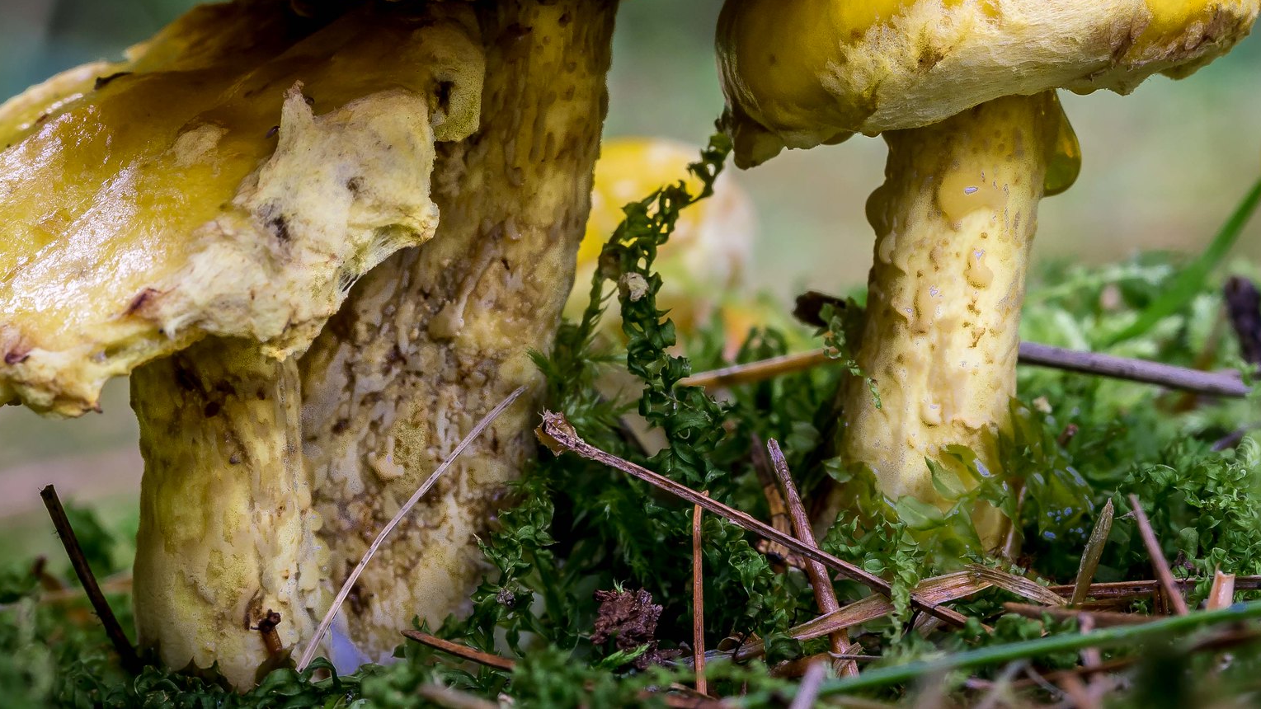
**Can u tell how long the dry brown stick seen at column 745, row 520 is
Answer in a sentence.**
Physically, the dry brown stick seen at column 745, row 520 is about 0.031 m in length.

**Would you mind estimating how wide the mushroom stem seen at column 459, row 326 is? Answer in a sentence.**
A gripper closing on the mushroom stem seen at column 459, row 326 needs an opening of about 0.018 m.

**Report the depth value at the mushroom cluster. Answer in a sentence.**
The estimated depth of the mushroom cluster from the camera is 0.113 m.

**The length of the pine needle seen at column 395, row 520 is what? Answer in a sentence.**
The estimated length of the pine needle seen at column 395, row 520 is 0.030 m.

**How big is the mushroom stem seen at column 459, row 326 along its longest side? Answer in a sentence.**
Measured end to end, the mushroom stem seen at column 459, row 326 is approximately 0.059 m.

